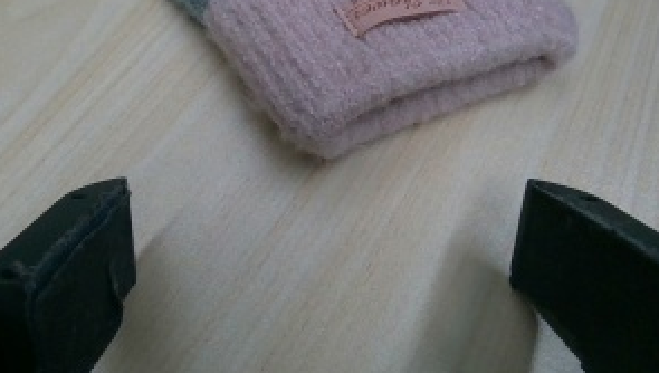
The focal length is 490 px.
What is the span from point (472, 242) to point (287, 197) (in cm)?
4.3

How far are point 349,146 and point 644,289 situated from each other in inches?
2.45

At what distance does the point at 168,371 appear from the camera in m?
0.093

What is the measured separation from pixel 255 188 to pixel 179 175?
0.018 metres

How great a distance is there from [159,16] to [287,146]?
56 mm

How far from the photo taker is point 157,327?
0.097 metres

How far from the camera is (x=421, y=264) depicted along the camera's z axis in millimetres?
108

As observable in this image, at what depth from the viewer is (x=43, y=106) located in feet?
0.383

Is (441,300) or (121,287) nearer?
(121,287)

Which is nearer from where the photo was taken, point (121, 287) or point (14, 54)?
point (121, 287)

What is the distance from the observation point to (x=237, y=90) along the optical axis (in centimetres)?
12.4

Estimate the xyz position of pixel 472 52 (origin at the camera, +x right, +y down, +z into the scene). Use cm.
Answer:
(3.2, -3.0, 11.1)

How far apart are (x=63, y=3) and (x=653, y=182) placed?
16.3 cm

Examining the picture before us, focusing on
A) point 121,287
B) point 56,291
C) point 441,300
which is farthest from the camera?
point 441,300

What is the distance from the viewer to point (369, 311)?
102 mm

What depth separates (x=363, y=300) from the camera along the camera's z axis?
10.3 centimetres

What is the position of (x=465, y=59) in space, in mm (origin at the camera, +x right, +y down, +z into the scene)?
(30, -28, 111)

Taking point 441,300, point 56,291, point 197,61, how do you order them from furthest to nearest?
point 197,61 > point 441,300 > point 56,291

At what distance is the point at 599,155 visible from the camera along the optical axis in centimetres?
12.5

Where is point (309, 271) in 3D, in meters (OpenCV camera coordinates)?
(-0.005, 0.018, 0.105)

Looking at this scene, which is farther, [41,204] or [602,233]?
[41,204]

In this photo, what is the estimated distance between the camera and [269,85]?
4.20 inches

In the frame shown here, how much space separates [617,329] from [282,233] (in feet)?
0.206
